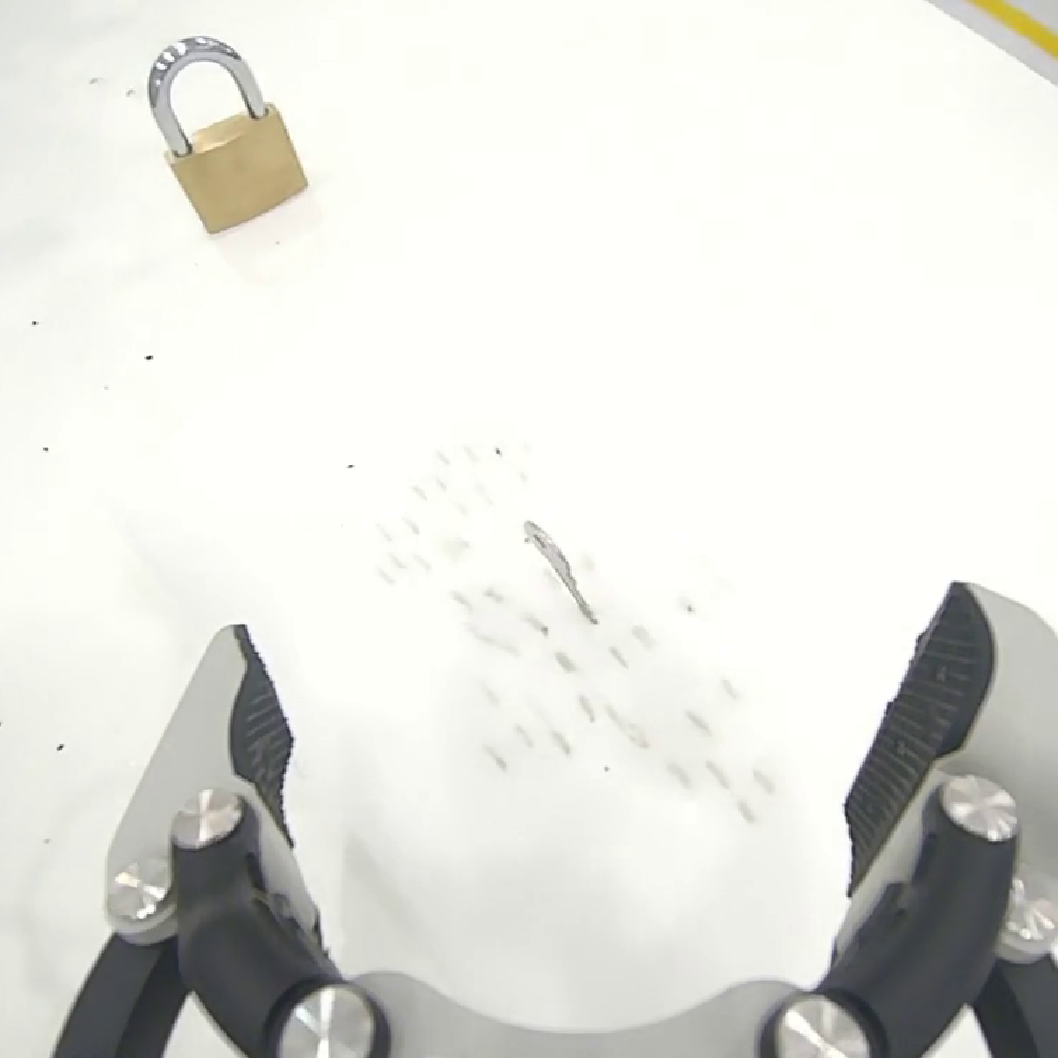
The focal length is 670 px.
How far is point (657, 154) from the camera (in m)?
0.271
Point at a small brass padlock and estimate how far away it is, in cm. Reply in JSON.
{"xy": [231, 159], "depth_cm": 23.8}
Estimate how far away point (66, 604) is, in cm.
20.5
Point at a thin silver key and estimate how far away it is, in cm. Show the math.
Location: (561, 572)
Endpoints: (526, 521), (595, 613)
Span in pixels = sqrt((595 - 526)^2 + (613 - 521)^2) = 115 px
Real span ≈ 3.7 cm
Distance = focal length * real span / span in pixels = 670 * 3.7 / 115 = 21.6 cm
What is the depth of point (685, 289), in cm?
24.6
